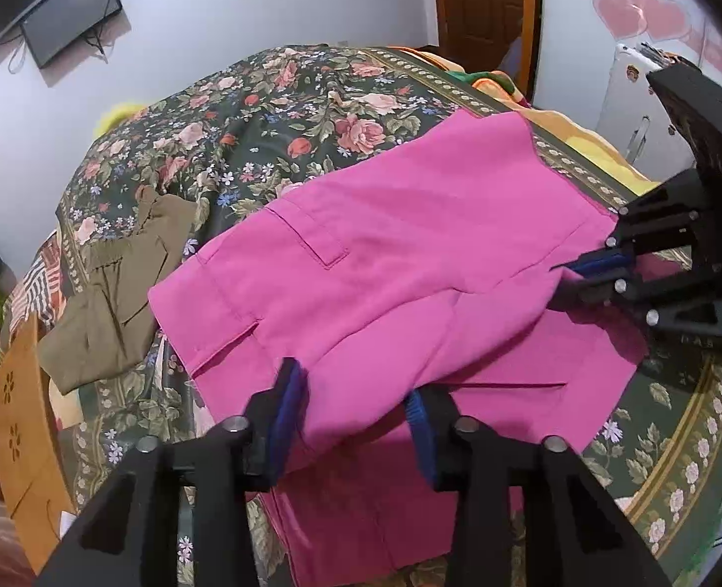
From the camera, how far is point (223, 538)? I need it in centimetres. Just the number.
3.9
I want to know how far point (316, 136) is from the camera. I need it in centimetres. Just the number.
29.3
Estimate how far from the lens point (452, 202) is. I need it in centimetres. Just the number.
20.6
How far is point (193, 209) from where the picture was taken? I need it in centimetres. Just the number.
28.1
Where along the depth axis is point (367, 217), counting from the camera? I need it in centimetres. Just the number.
18.0
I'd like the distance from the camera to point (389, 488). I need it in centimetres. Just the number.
10.4
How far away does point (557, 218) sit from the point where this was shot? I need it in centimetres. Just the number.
19.7
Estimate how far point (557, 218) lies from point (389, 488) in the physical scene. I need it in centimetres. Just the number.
21.6
